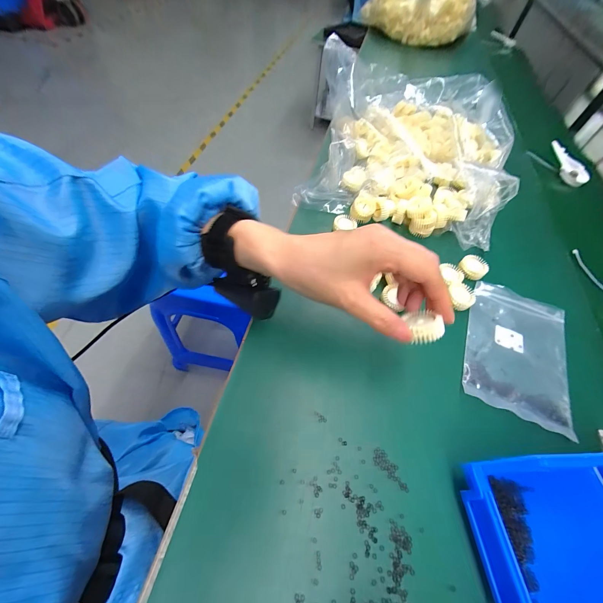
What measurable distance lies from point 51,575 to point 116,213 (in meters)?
0.242

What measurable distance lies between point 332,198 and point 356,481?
34.4 centimetres

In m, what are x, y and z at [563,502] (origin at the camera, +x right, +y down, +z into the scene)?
(0.209, 0.160, 0.215)

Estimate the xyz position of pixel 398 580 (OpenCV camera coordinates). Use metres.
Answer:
(0.068, 0.196, 0.190)

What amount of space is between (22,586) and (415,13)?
134.0 cm

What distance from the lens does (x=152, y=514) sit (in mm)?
288

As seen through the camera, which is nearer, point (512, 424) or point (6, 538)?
point (6, 538)

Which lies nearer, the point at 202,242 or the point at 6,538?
the point at 6,538

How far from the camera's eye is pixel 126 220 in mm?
224

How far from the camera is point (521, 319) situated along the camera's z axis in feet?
1.018

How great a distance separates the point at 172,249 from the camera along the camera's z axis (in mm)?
219

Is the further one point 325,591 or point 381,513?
point 381,513

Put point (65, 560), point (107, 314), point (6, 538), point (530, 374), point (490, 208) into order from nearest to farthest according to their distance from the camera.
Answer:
point (6, 538)
point (65, 560)
point (530, 374)
point (107, 314)
point (490, 208)

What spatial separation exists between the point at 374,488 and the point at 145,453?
0.300 m

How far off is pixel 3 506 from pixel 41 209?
18.0 centimetres

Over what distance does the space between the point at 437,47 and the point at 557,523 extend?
1.226 m

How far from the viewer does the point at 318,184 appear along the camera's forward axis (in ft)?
1.344

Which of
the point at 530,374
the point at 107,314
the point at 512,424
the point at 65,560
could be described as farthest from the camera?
the point at 107,314

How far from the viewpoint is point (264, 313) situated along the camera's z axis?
26.0 centimetres

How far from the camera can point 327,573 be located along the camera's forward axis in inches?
7.47

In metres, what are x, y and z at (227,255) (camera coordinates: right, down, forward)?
(-0.064, -0.040, 0.232)

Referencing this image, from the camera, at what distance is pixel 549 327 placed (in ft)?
1.003

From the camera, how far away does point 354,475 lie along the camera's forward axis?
0.728 ft
